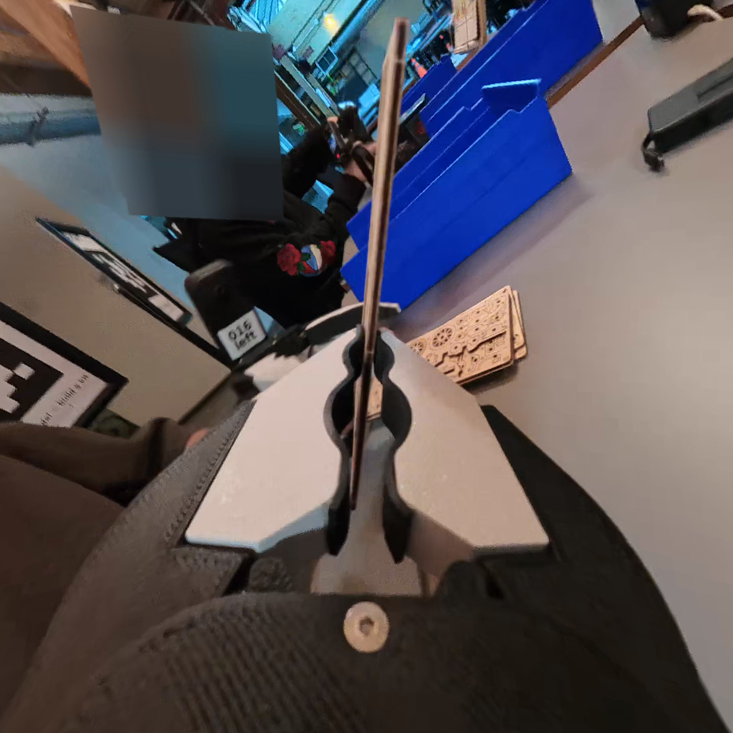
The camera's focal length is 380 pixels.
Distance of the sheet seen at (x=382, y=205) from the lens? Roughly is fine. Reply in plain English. In this image, the depth of the sheet seen at (x=382, y=205) is roughly 103 millimetres.
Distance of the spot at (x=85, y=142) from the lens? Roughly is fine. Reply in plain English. In this image, the depth of the spot at (x=85, y=142) is roughly 4226 millimetres.
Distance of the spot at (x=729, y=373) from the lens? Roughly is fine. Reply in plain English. In this image, the depth of the spot at (x=729, y=373) is roughly 192 millimetres.
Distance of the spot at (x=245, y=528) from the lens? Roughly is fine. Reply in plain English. In this image, the depth of the spot at (x=245, y=528) is roughly 66 millimetres.
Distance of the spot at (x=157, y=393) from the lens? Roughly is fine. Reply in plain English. In this image, the depth of the spot at (x=157, y=393) is roughly 3954 millimetres.
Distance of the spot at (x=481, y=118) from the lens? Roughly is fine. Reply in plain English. In this image, the depth of the spot at (x=481, y=118) is roughly 551 millimetres.
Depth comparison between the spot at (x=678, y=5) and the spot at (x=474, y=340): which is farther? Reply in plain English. When the spot at (x=678, y=5) and the spot at (x=474, y=340) are compared by camera distance, the farther is the spot at (x=678, y=5).
